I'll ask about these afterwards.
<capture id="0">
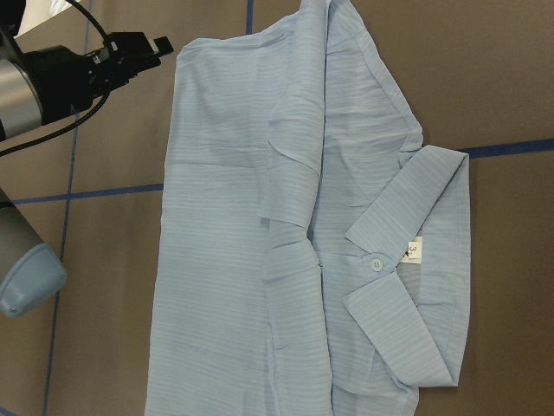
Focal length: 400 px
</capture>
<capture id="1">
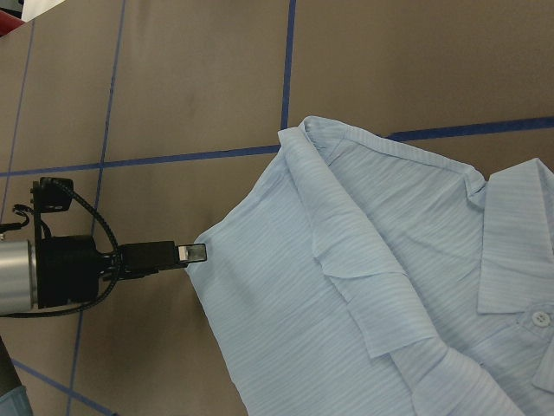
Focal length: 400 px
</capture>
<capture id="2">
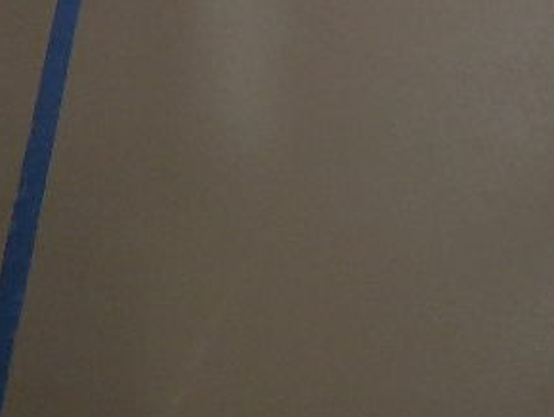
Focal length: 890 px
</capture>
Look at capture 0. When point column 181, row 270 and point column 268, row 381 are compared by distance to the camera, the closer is point column 268, row 381.
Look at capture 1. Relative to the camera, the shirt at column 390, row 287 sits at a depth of 37 centimeters.
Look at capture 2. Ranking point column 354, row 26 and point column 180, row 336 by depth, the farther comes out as point column 354, row 26.
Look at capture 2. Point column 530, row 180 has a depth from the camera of 40 centimeters.
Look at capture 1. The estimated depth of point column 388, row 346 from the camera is 37 centimeters.
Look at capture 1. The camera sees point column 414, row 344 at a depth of 35 centimeters.
